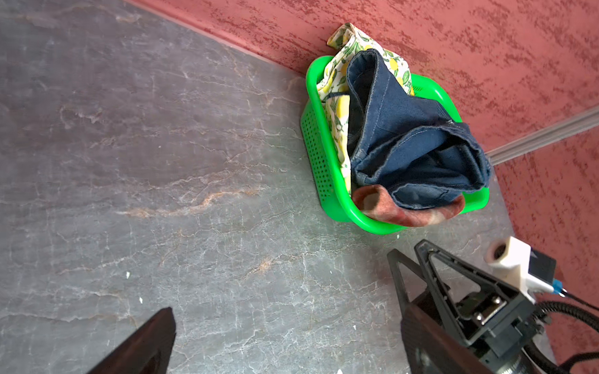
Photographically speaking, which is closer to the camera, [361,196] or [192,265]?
[192,265]

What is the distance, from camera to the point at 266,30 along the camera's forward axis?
0.42m

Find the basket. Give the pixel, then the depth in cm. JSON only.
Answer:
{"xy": [316, 154], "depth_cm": 37.4}

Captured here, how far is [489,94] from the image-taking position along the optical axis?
1.799 feet

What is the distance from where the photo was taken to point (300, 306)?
1.040 feet

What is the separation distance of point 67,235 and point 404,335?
312 mm

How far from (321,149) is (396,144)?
0.10 metres

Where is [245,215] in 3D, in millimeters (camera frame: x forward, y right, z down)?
(322, -77, 38)

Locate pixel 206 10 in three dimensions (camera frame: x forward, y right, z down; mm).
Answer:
(385, -158, -281)

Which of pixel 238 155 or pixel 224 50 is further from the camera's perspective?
pixel 224 50

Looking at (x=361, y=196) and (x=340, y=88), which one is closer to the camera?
(x=361, y=196)

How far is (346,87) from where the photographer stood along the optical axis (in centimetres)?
34.1

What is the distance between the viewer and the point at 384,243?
1.401 feet

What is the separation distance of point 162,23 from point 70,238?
324mm

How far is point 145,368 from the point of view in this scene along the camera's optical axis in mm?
74

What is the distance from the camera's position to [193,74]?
1.164 ft

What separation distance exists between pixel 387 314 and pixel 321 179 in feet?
0.76

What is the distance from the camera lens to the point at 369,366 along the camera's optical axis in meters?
0.34
